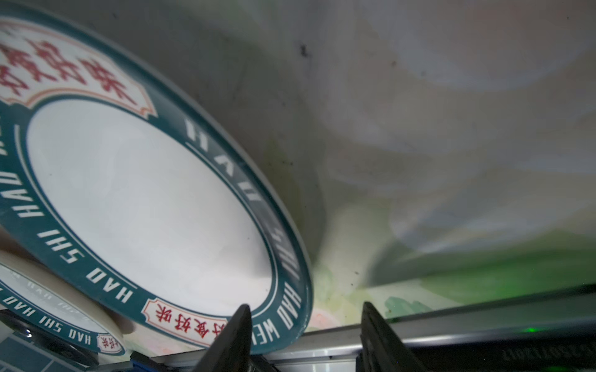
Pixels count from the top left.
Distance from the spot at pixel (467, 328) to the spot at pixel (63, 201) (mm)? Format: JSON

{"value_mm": 222}

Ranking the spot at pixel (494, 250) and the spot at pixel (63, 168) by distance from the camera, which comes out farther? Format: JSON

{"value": "spot at pixel (63, 168)"}

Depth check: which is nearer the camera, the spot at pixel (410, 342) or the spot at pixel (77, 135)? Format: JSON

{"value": "spot at pixel (77, 135)"}

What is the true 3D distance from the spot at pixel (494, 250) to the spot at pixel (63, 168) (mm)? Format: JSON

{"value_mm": 188}

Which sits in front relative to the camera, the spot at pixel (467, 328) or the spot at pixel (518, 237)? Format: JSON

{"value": "spot at pixel (518, 237)"}

